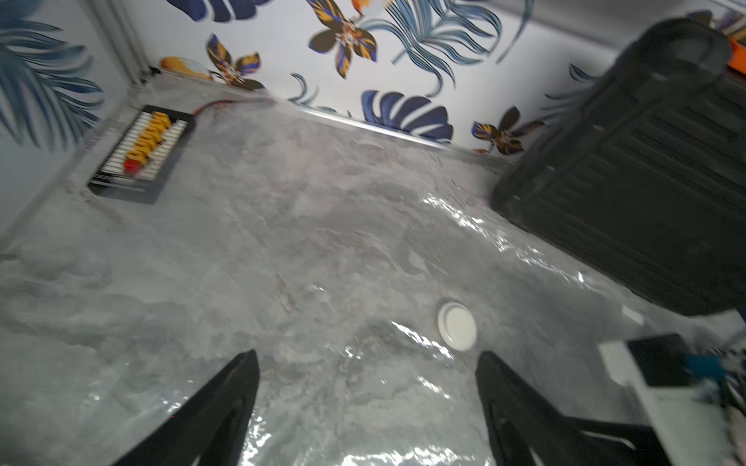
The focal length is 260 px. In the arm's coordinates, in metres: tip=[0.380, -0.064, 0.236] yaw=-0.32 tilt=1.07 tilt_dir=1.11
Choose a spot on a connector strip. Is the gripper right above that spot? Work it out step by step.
Connector strip: at (141, 153)
Where the gripper would land: (315, 393)
Offset right in the image ≈ -0.266 m
Offset up in the image ≈ 0.260 m
Image right, in the arm's axes = (cos(yaw), sin(yaw)) = (cos(-0.32), sin(-0.32)) = (0.949, -0.315)
Image up, in the arm's axes = (-sin(yaw), cos(yaw)) = (0.315, 0.949)
Move = offset right × image right + offset up × image up = -0.266 × (0.949, -0.315) + 0.260 × (0.315, 0.949) = (-0.171, 0.331) m
Target = tip + move = (0.380, -0.064) + (-0.171, 0.331) = (0.209, 0.267) m
Distance to move = √((-0.171)² + 0.331²) = 0.373 m
Lined up (within 0.02 m)? 0.373 ≥ 0.02, so no
